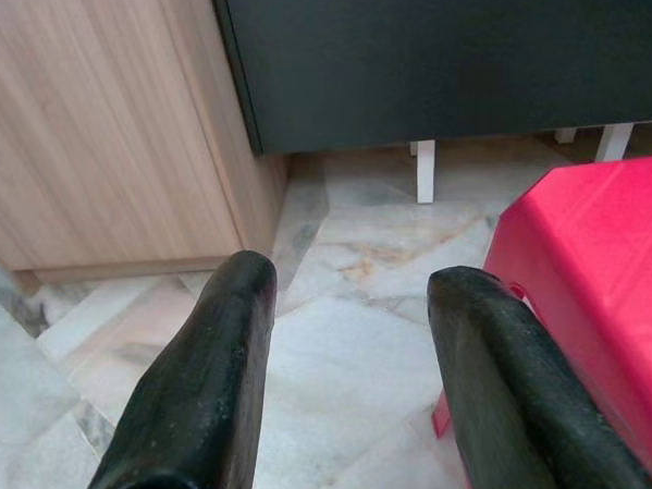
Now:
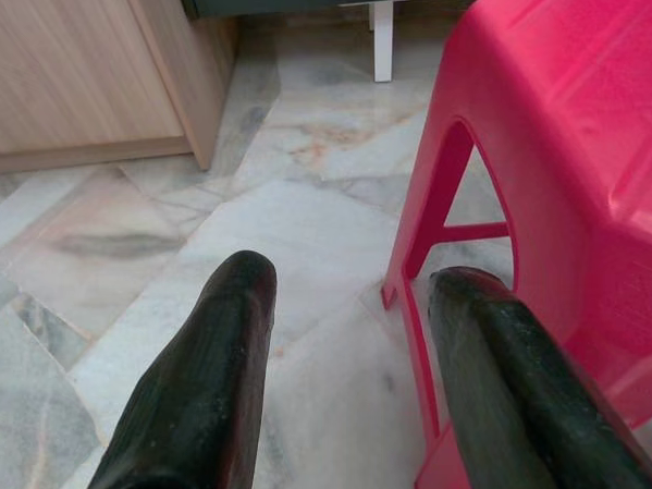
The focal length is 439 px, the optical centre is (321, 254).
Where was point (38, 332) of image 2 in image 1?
[95, 442]
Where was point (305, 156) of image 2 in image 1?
[353, 273]
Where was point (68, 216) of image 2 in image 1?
[130, 324]
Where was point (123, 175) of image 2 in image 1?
[184, 286]
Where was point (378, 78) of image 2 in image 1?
[420, 200]
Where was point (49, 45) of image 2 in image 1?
[137, 180]
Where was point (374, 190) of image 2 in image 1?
[421, 309]
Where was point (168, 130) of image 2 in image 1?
[229, 250]
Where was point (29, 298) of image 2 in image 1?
[89, 406]
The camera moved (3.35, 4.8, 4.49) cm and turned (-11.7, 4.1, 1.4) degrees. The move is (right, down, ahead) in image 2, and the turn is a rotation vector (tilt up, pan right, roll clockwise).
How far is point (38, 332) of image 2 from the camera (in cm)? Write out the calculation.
Match in image 1: (95, 442)
Lens distortion: small
Without the rotation = (95, 442) rotated by (11.7, -4.1, -1.4) degrees = (74, 354)
Disparity in x = 74 - 38 = 36 px
Pixels from centre = 74 - 321 = -247 px
Depth = (focal length · move right - pixels from centre · move ahead) / disparity = (439 · 3.35 - (-247) · 4.49) / 36 = (1470.65 - (-1109.03)) / 36 = 2579.68 / 36 = 71.7 cm
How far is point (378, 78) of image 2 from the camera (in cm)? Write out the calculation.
Match in image 1: (420, 200)
Lens distortion: small
Without the rotation = (420, 200) rotated by (11.7, -4.1, -1.4) degrees = (389, 105)
Disparity in y = 105 - 78 = 27 px
Pixels from centre = 105 - 254 = -149 px
Depth = (focal length · move down - pixels from centre · move ahead) / disparity = (439 · 4.8 - (-149) · 4.49) / 27 = (2107.2 - (-669.01)) / 27 = 2776.21 / 27 = 102.8 cm
